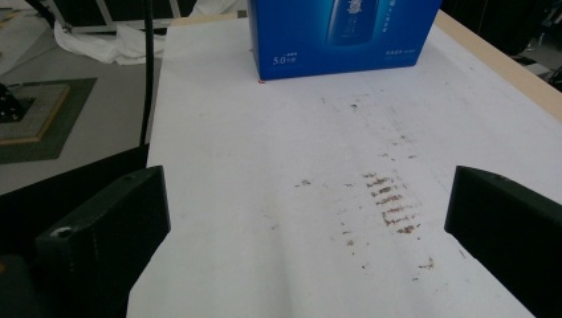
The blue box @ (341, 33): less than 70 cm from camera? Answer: yes
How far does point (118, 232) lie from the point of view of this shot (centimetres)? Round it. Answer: 7
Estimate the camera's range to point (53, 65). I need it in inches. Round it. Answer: 66
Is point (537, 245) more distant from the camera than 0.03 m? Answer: yes
